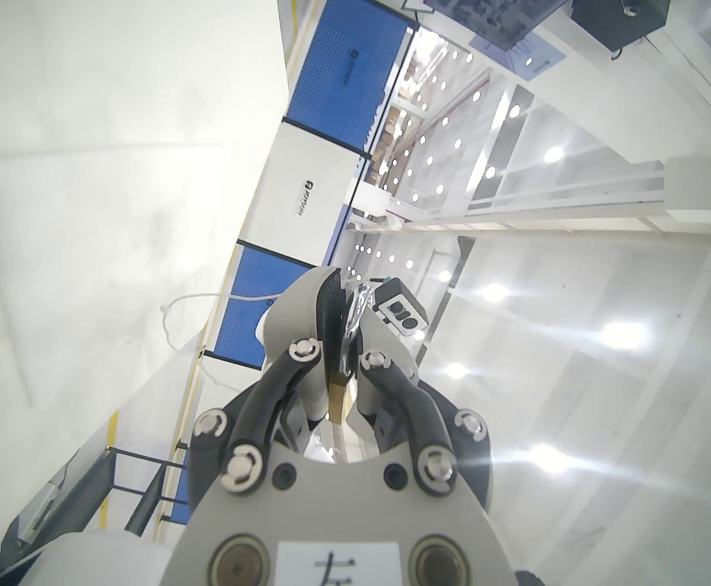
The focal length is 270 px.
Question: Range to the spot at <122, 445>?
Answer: 215 cm

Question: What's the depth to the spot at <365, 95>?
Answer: 278 cm

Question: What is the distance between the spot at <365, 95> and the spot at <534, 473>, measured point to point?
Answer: 662 cm

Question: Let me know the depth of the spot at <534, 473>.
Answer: 464 cm

